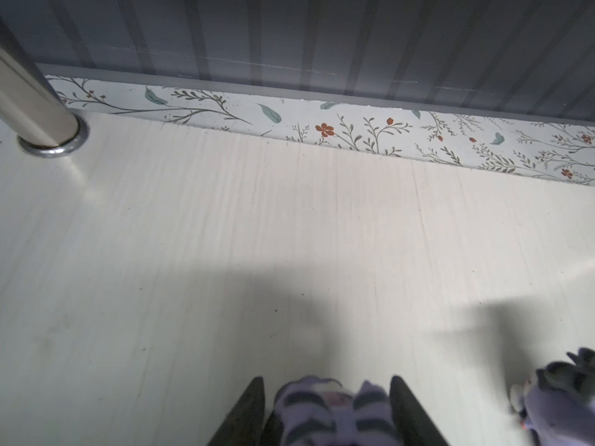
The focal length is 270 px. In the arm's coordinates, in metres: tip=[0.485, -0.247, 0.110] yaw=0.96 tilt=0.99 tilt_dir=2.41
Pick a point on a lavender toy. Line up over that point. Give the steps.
Lavender toy: at (578, 416)
Spot straight below the gripper: (324, 395)
Offset right in the picture ≈ 0.095 m
Offset up in the picture ≈ -0.008 m
Picture right, in the arm's axes = (cos(yaw), sin(yaw)) = (cos(0.96), sin(0.96)) = (0.574, 0.819)
Picture up, in the arm's axes = (-sin(yaw), cos(yaw)) = (-0.819, 0.574)
Move = offset right · picture right + offset up · picture up = 0.095 · (0.574, 0.819) + (-0.008) · (-0.819, 0.574) = (0.061, 0.073) m
Goal = tip + move = (0.485, -0.247) + (0.061, 0.073) = (0.546, -0.174) m
Length of the move = √(0.061² + 0.073²) = 0.095 m
Lined up before moving (within 0.02 m)? 0.095 ≥ 0.02, so no
